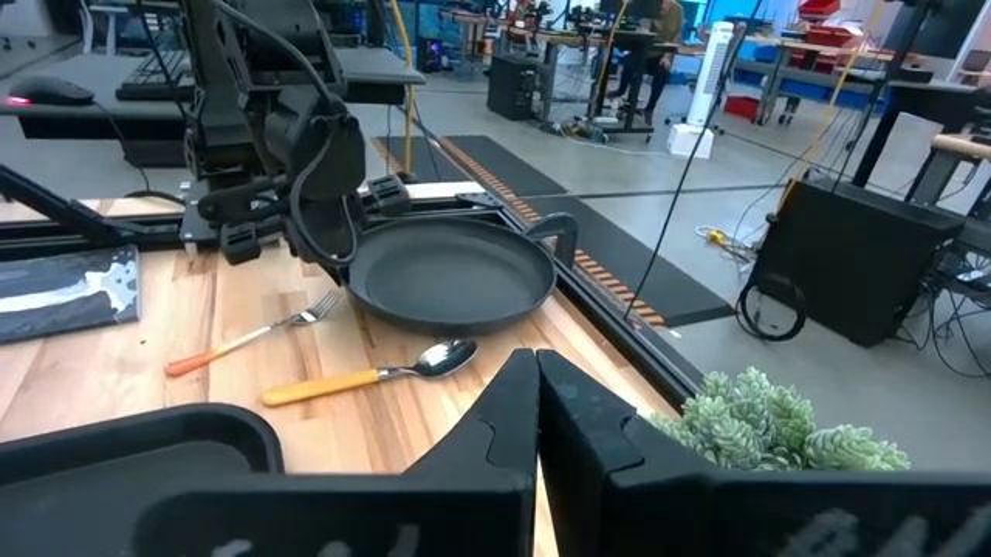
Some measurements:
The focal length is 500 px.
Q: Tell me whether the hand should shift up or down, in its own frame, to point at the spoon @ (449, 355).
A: down
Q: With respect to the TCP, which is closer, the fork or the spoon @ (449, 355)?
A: the spoon
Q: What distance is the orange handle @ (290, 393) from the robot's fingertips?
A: 37.1 cm
